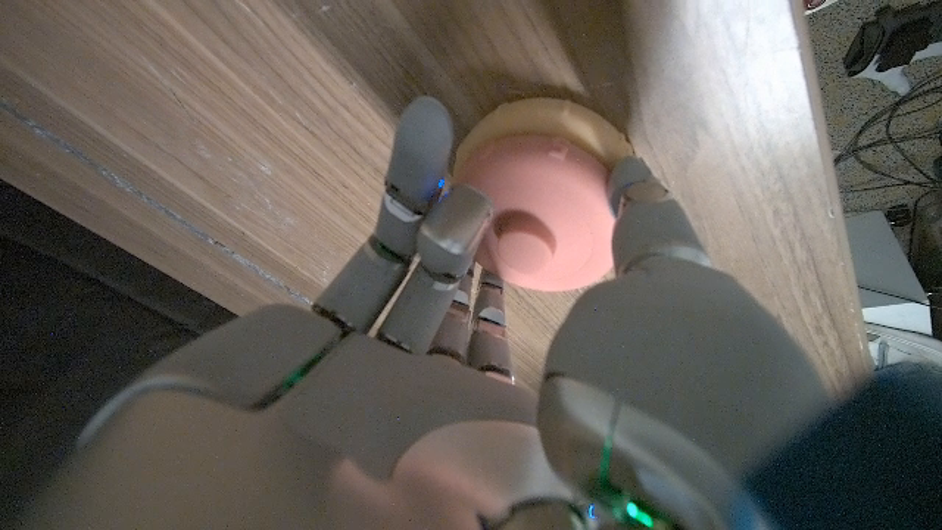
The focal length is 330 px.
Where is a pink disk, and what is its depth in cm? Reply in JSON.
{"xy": [540, 178], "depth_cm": 12.2}
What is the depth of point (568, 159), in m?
0.118
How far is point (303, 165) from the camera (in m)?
0.223
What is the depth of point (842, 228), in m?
0.143
